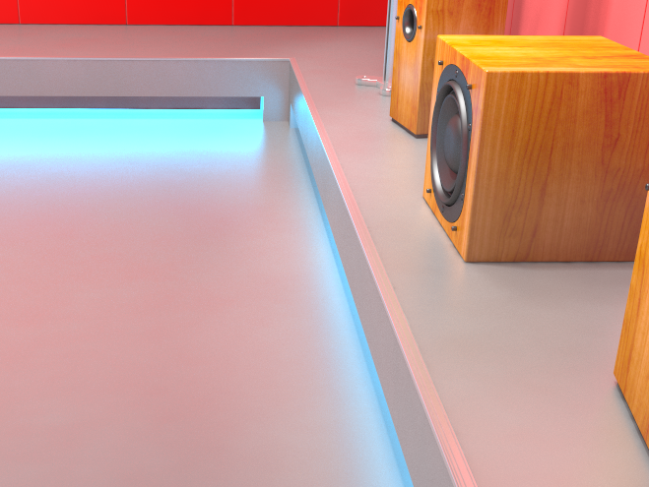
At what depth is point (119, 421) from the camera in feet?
5.09

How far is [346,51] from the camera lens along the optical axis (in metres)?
3.56

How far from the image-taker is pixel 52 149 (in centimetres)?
303

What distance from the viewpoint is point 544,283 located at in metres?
1.58

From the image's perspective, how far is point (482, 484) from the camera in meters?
1.06

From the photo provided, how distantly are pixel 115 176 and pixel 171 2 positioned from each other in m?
1.53

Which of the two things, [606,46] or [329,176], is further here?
[329,176]

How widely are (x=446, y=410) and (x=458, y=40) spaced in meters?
0.86

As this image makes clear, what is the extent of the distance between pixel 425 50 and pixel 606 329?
1.11 meters

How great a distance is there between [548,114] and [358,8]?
274 cm

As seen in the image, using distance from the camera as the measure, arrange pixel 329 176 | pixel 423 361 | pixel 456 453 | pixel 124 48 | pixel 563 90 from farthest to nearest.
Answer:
pixel 124 48
pixel 329 176
pixel 563 90
pixel 423 361
pixel 456 453

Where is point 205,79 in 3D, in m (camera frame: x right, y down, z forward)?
(-0.47, -0.64, 3.38)

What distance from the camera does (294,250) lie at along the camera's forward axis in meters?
2.30

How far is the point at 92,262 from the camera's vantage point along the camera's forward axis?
7.11 ft

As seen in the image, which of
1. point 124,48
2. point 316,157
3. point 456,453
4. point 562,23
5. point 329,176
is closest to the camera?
point 456,453

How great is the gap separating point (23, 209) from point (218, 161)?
2.38ft

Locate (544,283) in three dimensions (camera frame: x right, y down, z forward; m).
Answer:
(0.39, 0.07, 1.58)

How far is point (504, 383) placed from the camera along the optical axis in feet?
4.16

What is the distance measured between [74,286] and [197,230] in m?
0.45

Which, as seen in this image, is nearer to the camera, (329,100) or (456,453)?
(456,453)

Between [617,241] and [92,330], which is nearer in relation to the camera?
[617,241]

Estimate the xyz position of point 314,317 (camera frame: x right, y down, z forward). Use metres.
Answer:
(-0.02, 0.16, 1.96)

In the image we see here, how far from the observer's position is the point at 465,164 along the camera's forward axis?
5.36ft
